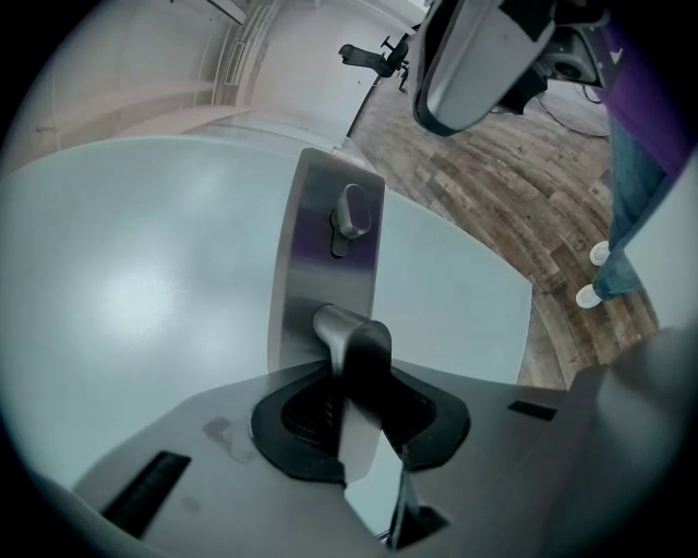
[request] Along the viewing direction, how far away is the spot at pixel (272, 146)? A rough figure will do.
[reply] Somewhere near 1.3 metres.
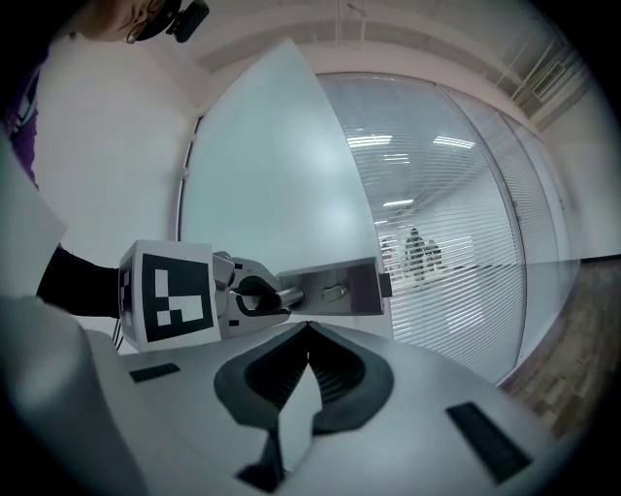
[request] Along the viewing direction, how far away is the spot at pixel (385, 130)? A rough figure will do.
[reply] Somewhere near 0.6 metres.
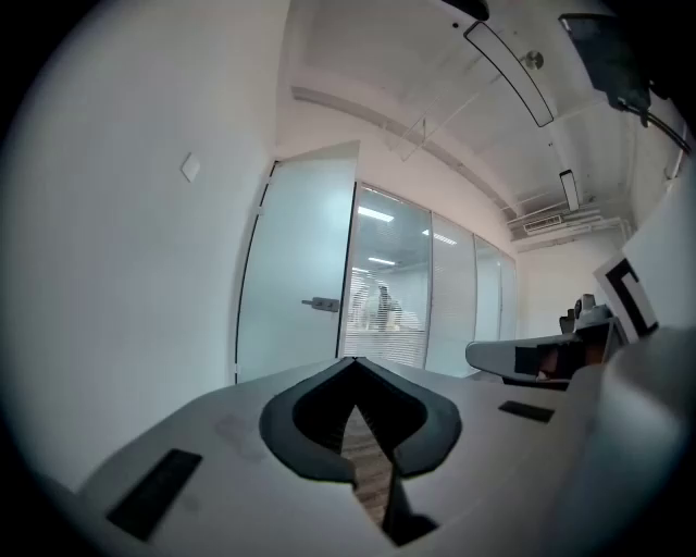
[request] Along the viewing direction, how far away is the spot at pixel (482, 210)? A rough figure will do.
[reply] Somewhere near 2.6 metres.
